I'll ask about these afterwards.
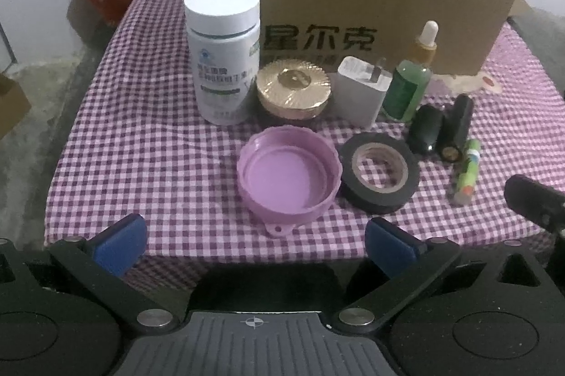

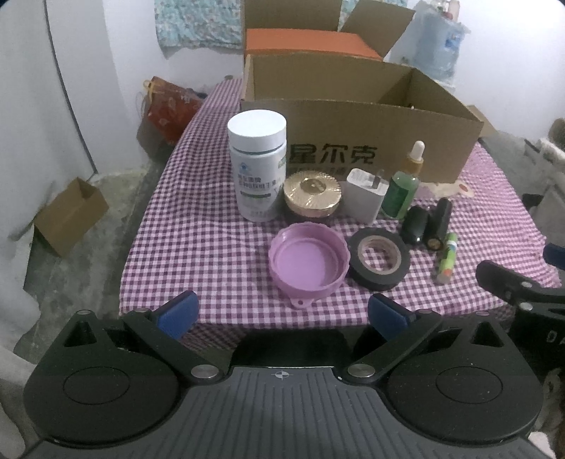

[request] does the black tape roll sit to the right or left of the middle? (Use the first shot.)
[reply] right
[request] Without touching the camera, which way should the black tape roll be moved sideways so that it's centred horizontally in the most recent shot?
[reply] left
